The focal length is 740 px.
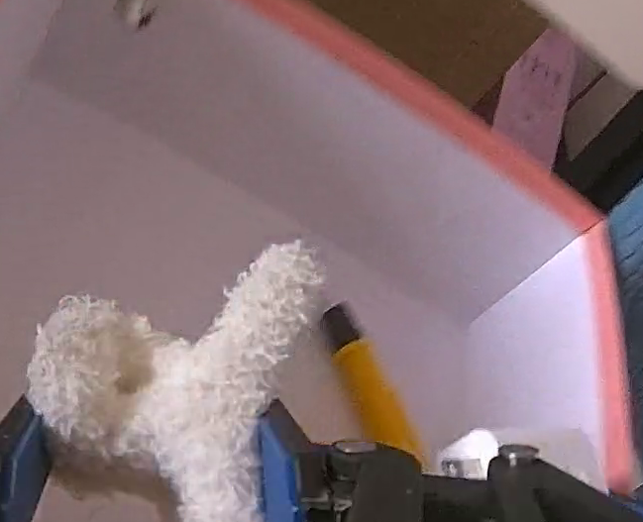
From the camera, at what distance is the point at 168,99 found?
423 millimetres

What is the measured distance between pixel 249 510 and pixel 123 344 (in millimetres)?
42

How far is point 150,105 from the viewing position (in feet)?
1.41

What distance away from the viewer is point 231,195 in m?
0.45

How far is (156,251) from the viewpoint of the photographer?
1.307ft

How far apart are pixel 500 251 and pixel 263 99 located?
0.17 meters

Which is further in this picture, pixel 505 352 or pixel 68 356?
pixel 505 352

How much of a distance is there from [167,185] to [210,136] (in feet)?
0.13

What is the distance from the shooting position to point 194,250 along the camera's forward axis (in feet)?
1.35

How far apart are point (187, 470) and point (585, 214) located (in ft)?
1.16

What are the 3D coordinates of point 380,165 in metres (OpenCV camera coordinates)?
(0.035, -0.055, 0.431)

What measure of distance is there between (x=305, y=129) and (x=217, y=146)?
0.06 m

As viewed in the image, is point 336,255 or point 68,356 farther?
point 336,255

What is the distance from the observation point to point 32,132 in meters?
0.40

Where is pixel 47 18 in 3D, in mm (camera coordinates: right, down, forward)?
(-151, -139, 384)

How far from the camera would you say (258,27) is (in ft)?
1.25

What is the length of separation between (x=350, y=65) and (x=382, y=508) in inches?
13.01

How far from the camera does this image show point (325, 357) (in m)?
0.43

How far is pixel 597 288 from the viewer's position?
39.8 centimetres

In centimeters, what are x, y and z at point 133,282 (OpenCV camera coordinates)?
(-9.8, 1.1, 37.9)

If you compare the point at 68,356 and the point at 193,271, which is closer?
the point at 68,356
